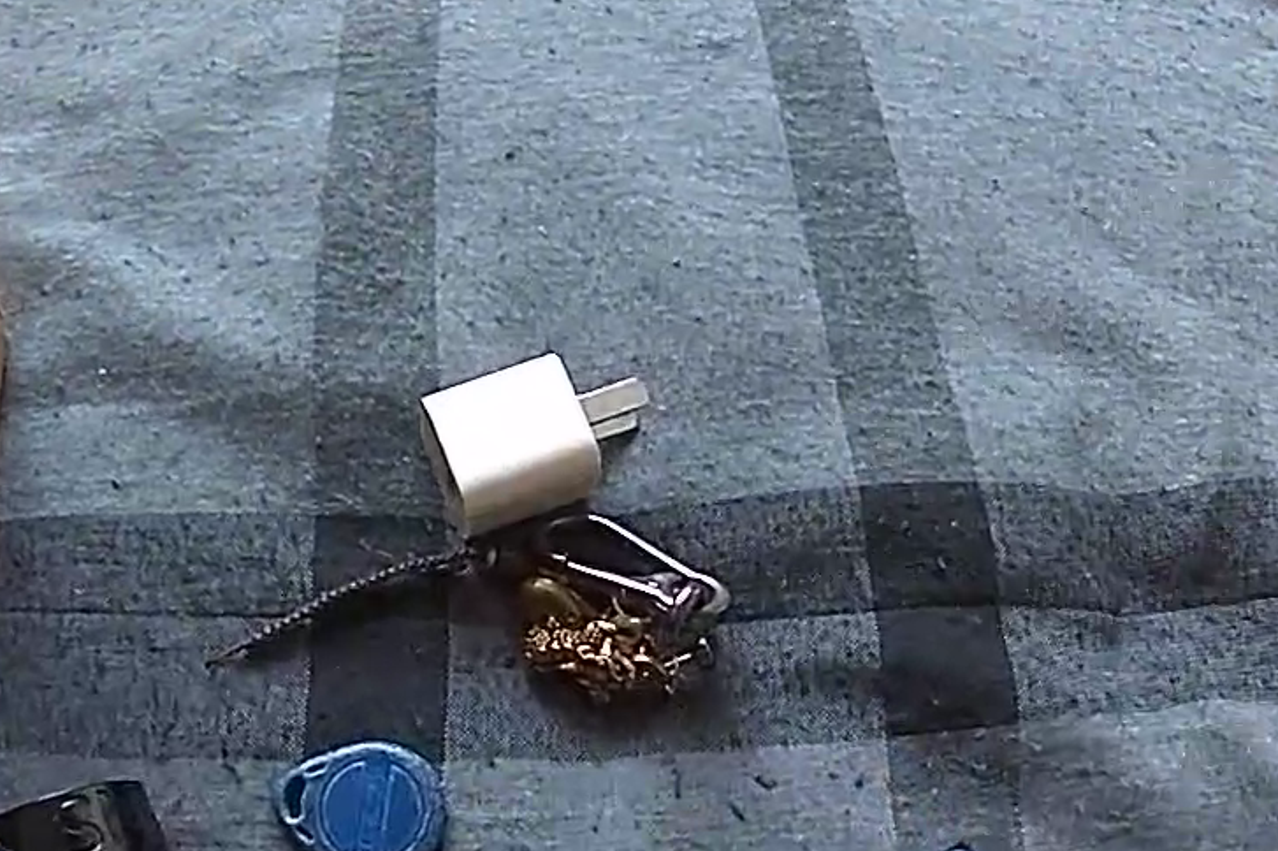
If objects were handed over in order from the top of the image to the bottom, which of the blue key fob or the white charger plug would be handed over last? the blue key fob
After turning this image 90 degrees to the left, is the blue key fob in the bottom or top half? bottom
